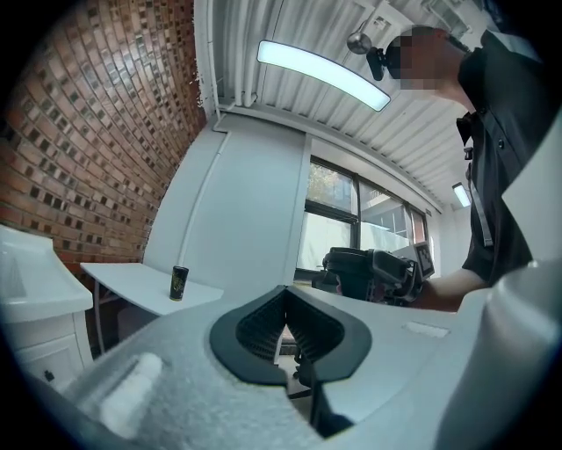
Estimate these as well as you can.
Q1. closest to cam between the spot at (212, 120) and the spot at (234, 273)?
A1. spot at (234, 273)

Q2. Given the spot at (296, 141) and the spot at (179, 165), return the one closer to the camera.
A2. spot at (179, 165)

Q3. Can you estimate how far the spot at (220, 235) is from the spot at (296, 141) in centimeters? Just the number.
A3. 138.9

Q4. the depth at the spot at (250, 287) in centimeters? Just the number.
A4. 100.4

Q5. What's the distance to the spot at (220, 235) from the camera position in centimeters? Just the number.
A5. 105.2

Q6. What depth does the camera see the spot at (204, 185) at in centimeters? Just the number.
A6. 110.5

